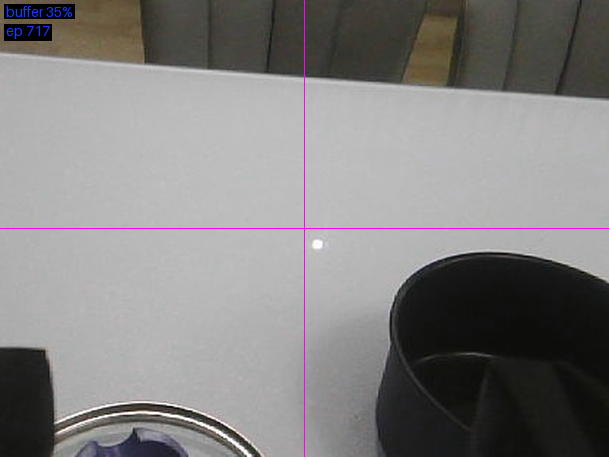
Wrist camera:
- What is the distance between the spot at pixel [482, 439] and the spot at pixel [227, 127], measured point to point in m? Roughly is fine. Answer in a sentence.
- Measured point to point, the spot at pixel [482, 439] and the spot at pixel [227, 127] are 0.67 m apart.
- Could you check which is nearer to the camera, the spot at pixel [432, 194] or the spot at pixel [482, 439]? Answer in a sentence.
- Between the spot at pixel [482, 439] and the spot at pixel [432, 194], the nearer to the camera turns out to be the spot at pixel [482, 439].
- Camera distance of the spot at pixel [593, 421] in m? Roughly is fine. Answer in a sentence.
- The depth of the spot at pixel [593, 421] is 0.09 m.
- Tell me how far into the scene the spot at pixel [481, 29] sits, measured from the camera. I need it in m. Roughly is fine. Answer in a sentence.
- The distance between the lens and the spot at pixel [481, 29] is 1.19 m.
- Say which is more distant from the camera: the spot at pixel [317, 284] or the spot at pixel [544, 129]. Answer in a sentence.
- Of the spot at pixel [317, 284] and the spot at pixel [544, 129], the more remote from the camera is the spot at pixel [544, 129].
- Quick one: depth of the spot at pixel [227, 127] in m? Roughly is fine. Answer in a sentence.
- The spot at pixel [227, 127] has a depth from the camera of 0.75 m.
